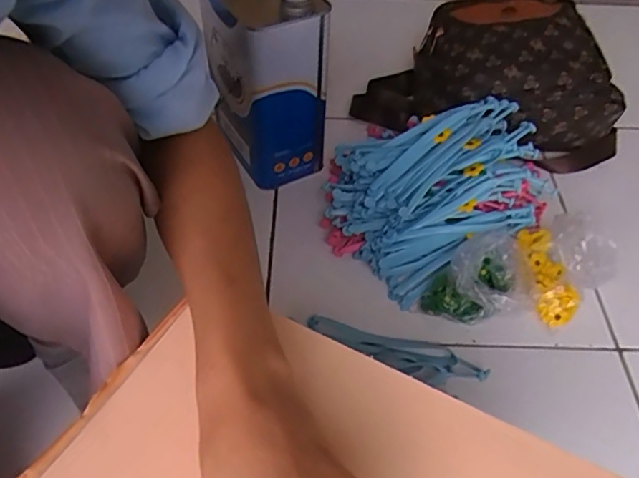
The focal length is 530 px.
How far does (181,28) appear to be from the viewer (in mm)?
310

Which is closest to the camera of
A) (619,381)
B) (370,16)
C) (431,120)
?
(619,381)

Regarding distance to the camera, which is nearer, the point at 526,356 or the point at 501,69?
the point at 526,356

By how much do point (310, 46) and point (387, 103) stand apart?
0.225 m

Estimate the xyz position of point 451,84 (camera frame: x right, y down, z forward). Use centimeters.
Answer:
(17.3, -20.3, 70.0)

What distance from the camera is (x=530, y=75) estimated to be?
2.232ft

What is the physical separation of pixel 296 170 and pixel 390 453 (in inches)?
19.55

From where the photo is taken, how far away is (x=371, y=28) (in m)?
1.051

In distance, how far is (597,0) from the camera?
1045 mm

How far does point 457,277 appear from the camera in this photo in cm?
58.4

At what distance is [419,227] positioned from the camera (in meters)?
0.640

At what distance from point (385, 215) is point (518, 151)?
0.169m

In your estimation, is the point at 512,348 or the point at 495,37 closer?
the point at 512,348

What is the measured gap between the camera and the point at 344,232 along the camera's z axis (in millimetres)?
648

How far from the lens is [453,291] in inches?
23.31

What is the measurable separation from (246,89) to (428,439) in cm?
45.5

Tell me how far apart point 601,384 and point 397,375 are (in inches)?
15.22

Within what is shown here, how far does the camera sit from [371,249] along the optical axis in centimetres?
64.0

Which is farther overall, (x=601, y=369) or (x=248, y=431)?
(x=601, y=369)

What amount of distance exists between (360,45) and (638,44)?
56.1cm

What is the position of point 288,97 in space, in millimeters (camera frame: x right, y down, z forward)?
(-37, -168, 632)

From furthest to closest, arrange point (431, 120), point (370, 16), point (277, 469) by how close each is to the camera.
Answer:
point (370, 16), point (431, 120), point (277, 469)

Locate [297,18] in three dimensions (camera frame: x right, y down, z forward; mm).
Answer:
(-23, -236, 571)
